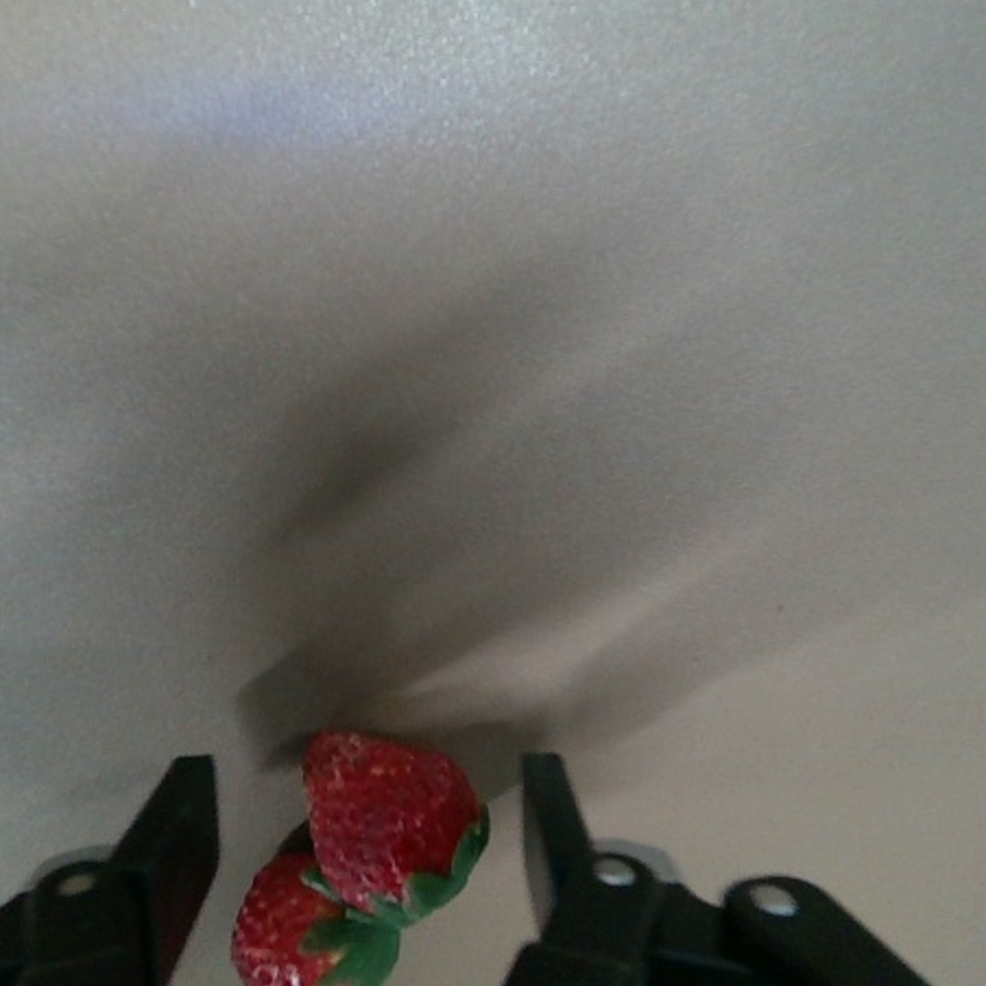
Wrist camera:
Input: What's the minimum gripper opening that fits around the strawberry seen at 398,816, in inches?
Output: 1.2 inches
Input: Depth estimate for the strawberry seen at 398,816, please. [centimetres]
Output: 14.8 centimetres
